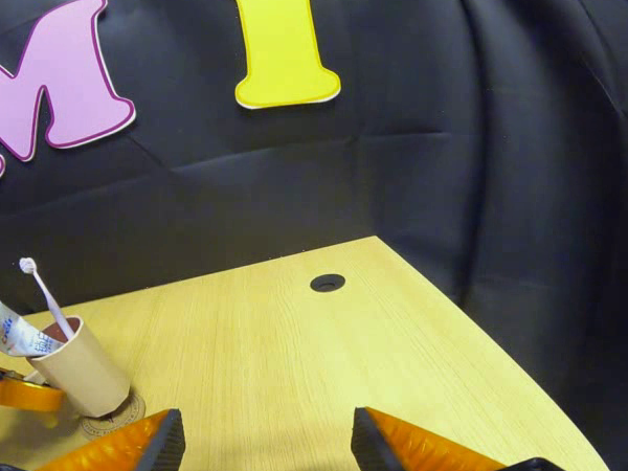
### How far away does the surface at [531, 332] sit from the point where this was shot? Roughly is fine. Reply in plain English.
The surface at [531, 332] has a depth from the camera of 50 cm.

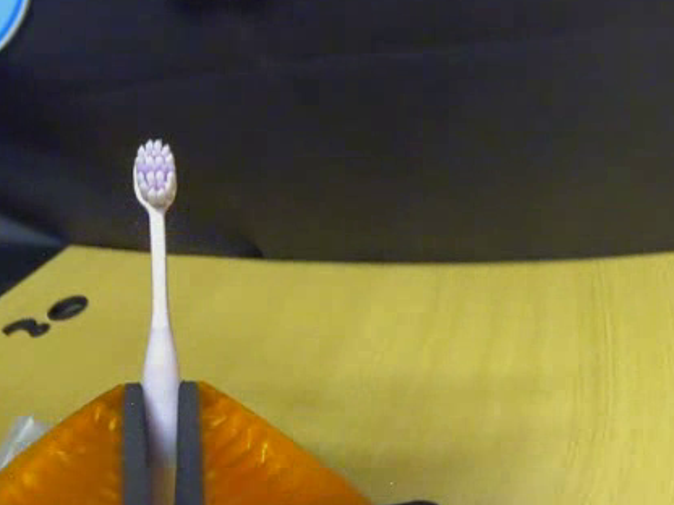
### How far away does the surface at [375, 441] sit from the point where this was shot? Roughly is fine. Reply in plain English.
The surface at [375, 441] has a depth from the camera of 34 cm.

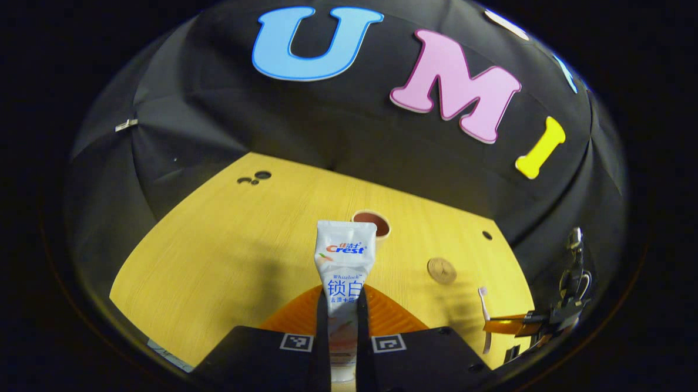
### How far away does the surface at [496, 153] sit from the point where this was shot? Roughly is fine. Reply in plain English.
The surface at [496, 153] has a depth from the camera of 44 cm.

